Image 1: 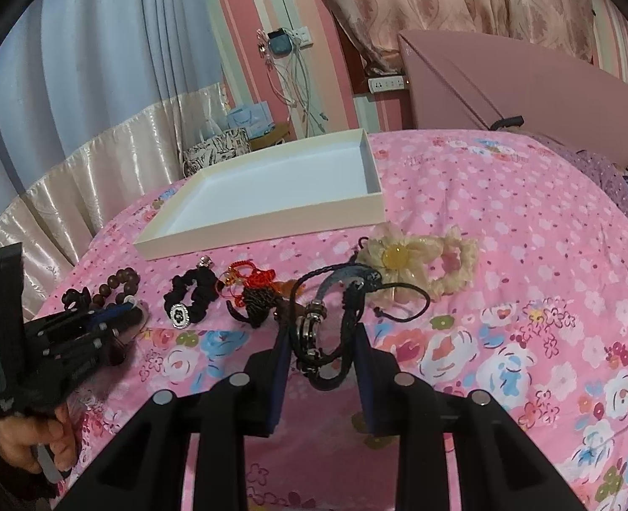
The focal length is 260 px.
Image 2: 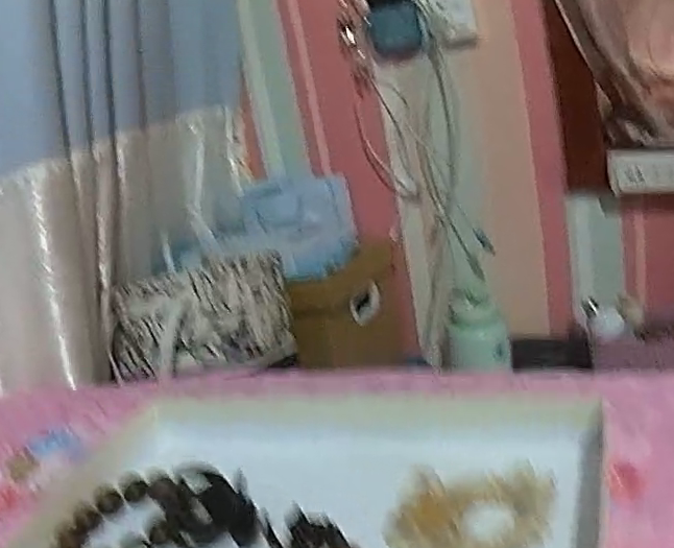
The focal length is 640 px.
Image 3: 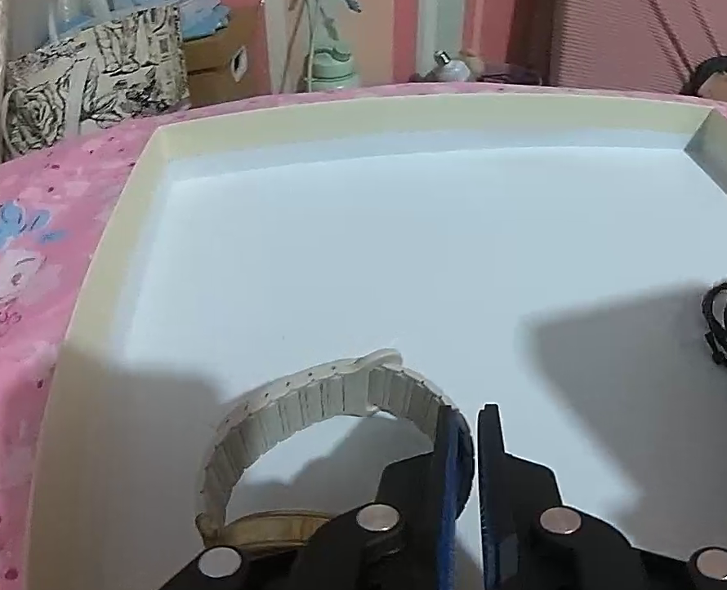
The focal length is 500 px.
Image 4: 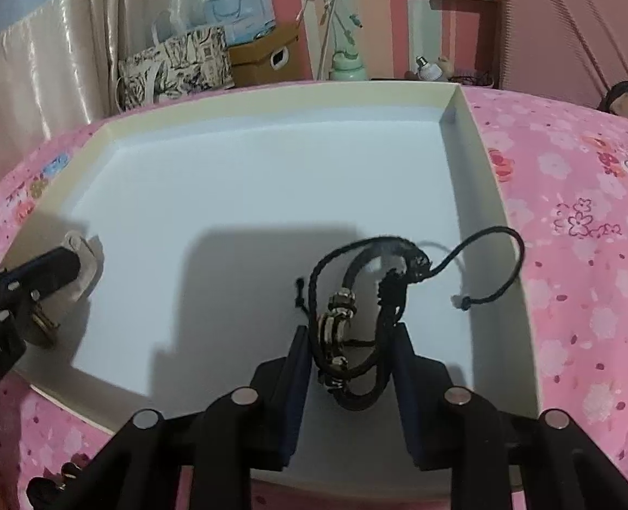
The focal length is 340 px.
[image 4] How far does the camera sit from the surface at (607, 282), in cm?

12 cm

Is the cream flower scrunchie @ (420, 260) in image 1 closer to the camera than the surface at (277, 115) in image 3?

yes

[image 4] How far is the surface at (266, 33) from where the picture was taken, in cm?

68 cm

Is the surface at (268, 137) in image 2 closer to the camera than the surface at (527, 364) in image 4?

no

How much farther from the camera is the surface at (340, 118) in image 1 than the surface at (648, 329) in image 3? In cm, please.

85 cm

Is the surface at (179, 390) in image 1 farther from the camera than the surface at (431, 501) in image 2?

no

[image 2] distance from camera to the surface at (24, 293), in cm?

70 cm

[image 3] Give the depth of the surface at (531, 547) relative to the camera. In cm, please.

7 cm

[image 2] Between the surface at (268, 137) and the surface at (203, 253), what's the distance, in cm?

27 cm

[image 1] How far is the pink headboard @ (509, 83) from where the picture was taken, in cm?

63 cm

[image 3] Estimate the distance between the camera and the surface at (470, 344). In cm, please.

17 cm

